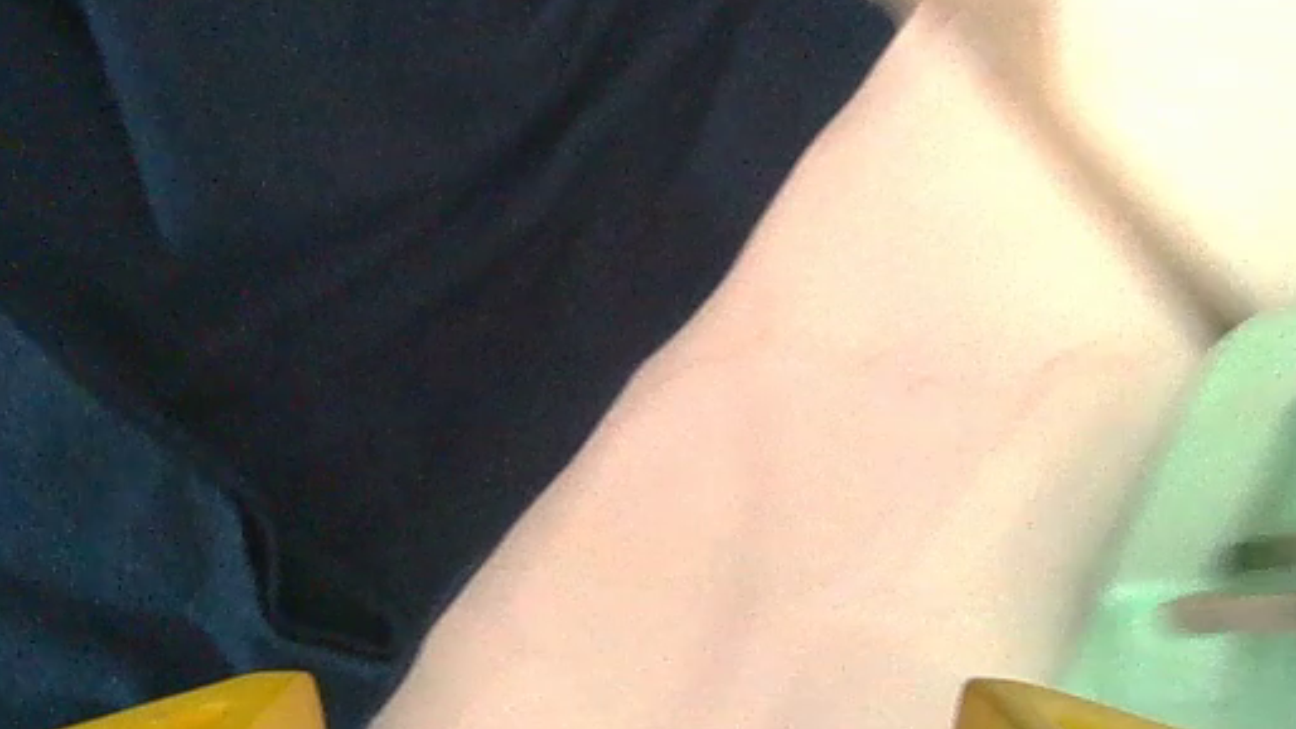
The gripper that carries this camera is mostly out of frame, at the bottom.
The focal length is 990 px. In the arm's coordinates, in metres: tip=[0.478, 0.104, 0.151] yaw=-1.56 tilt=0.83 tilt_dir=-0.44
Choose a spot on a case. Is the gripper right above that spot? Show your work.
Case: pixel (1277, 520)
Spot straight below the gripper: (367, 673)
Gap right in the picture: about 0.229 m
Gap up in the picture: about 0.040 m
Picture right, in the arm's axes = (cos(yaw), sin(yaw)) = (cos(-1.56), sin(-1.56)) = (0.011, -1.000)
Picture up, in the arm's axes = (-sin(yaw), cos(yaw)) = (1.000, 0.011)
Move = gap right * picture right + gap up * picture up = 0.229 * (0.011, -1.000) + 0.040 * (1.000, 0.011) = (0.043, -0.229) m
Goal = tip + move = (0.478, 0.104) + (0.043, -0.229) = (0.521, -0.125) m
Length of the move = sqrt(0.043^2 + (-0.229)^2) = 0.233 m
Lined up (within 0.02 m)? 0.233 >= 0.02, so no
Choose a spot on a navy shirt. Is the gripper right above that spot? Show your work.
Navy shirt: pixel (205, 145)
Spot straight below the gripper: (367, 673)
Gap right in the picture: about -0.045 m
Gap up in the picture: about 0.109 m
Picture right, in the arm's axes = (cos(yaw), sin(yaw)) = (cos(-1.56), sin(-1.56)) = (0.011, -1.000)
Picture up, in the arm's axes = (-sin(yaw), cos(yaw)) = (1.000, 0.011)
Move = gap right * picture right + gap up * picture up = -0.045 * (0.011, -1.000) + 0.109 * (1.000, 0.011) = (0.109, 0.046) m
Goal = tip + move = (0.478, 0.104) + (0.109, 0.046) = (0.587, 0.150) m
Length of the move = sqrt(0.109^2 + 0.046^2) = 0.118 m
Lined up (within 0.02 m)? 0.118 >= 0.02, so no
